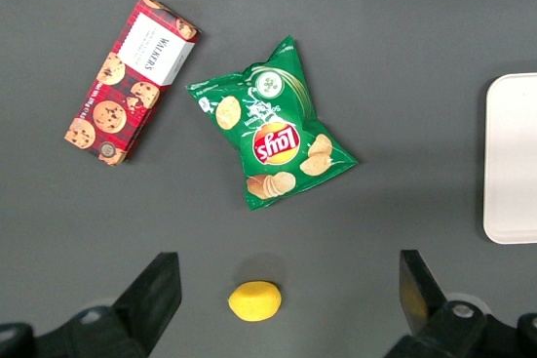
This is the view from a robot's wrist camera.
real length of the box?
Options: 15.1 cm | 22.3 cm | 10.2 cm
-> 22.3 cm
